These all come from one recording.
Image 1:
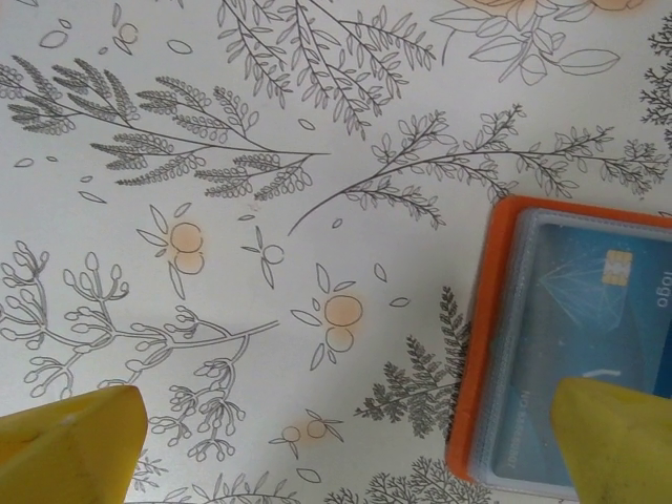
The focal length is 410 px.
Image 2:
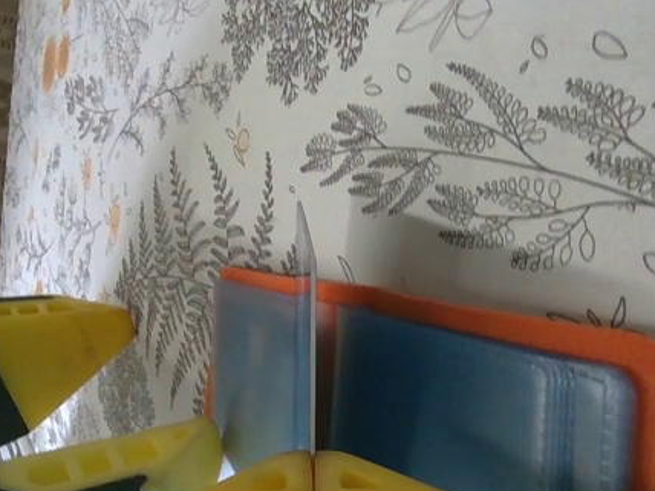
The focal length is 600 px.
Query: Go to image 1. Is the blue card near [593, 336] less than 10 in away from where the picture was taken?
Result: Yes.
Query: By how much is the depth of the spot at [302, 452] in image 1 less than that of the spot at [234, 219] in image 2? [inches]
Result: 2.0
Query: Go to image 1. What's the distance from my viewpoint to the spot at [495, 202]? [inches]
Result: 5.5
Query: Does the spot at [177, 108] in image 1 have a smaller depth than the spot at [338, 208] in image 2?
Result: Yes.
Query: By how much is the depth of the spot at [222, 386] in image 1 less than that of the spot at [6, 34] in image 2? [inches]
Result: 17.6
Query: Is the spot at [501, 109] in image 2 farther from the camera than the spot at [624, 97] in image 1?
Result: No.
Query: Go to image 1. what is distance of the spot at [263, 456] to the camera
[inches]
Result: 5.7
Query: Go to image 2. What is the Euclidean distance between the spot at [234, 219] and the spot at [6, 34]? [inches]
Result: 20.9
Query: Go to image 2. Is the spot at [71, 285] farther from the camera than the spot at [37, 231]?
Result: No.
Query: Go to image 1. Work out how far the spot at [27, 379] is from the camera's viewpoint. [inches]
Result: 5.5
